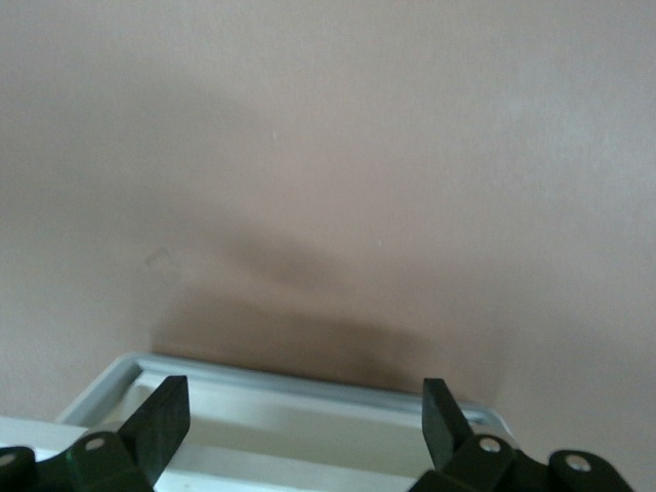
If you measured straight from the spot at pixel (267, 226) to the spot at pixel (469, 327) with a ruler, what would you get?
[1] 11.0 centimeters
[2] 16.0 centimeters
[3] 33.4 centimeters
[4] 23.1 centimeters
2
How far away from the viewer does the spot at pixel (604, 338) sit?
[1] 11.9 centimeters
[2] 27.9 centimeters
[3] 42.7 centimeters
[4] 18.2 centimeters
2
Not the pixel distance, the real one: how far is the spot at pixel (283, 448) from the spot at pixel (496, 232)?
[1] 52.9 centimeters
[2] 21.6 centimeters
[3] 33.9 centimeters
2
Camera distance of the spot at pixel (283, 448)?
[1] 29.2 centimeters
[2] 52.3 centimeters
1
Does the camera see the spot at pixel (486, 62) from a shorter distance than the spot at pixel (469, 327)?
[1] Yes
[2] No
1
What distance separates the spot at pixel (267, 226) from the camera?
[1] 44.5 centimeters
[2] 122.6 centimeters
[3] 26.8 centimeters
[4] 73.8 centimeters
3
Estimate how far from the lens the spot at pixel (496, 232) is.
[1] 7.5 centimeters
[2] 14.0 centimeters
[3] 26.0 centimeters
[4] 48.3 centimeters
3
